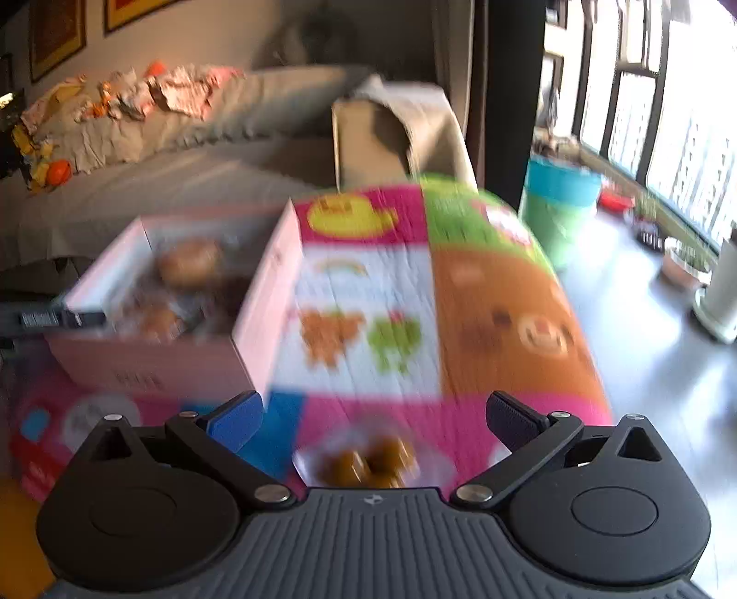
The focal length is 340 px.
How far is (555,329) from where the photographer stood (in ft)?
0.947

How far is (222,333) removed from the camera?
24.9 cm

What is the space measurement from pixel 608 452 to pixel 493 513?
1.32 inches

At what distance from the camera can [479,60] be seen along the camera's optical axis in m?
0.764

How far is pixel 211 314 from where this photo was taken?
0.864 feet

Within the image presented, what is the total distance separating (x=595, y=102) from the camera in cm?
251.2

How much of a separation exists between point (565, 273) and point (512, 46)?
3.134 feet

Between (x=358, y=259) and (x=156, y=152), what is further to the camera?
(x=156, y=152)

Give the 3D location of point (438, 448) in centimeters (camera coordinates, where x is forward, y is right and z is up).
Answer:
(20.6, 4.2, -9.0)

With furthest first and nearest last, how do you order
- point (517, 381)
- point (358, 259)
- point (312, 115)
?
point (312, 115)
point (358, 259)
point (517, 381)

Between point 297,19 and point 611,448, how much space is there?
158.8 cm

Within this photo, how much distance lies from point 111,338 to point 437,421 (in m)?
0.235

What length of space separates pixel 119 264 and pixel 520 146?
1256 millimetres

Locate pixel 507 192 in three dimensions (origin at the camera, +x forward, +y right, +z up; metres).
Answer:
(1.202, 0.520, 0.448)

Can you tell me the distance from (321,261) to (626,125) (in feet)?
10.928

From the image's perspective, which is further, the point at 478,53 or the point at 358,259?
the point at 478,53

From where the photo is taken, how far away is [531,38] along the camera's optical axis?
0.776m

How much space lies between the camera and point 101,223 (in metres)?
0.795

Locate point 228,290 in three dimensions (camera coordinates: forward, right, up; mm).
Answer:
(282, -126, 16)

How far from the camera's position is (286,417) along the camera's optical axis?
0.743 feet

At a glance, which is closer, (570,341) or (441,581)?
(441,581)

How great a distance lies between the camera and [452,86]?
852 mm

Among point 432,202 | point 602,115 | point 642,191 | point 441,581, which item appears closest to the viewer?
point 441,581
